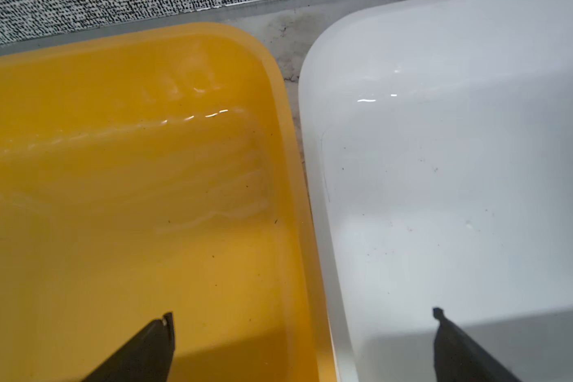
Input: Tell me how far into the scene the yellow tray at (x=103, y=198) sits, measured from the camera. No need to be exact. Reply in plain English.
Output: It's roughly 204 millimeters from the lens.
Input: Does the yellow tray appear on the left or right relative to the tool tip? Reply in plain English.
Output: From what I can see, left.
